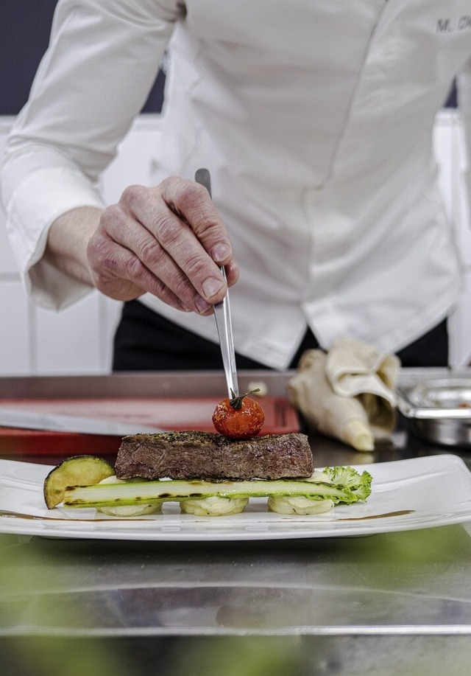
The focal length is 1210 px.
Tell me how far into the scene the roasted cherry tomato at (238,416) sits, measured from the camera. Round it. Looks like 80 centimeters.
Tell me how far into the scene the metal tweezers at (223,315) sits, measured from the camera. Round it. Looks like 83 centimeters.
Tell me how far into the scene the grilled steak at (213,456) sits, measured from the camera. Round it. Looks like 77 centimeters.
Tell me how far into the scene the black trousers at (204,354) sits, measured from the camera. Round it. Looks like 132 centimeters.
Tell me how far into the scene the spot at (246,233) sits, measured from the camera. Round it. Looks like 126 centimeters.
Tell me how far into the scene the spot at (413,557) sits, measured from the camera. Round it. Looks like 71 centimeters.
